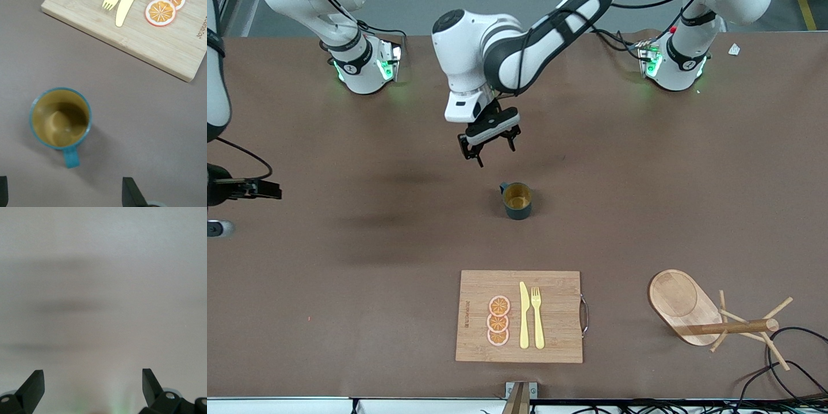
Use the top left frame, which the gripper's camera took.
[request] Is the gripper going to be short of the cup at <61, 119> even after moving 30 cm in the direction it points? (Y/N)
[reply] N
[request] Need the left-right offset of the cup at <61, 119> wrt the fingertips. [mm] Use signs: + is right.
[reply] -19
